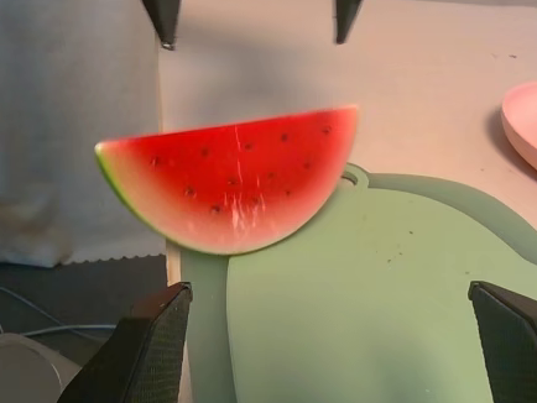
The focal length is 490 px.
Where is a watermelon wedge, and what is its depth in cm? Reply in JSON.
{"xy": [229, 189], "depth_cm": 25.1}
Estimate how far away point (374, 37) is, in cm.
55.4
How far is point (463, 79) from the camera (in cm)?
49.1
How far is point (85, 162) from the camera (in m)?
1.135
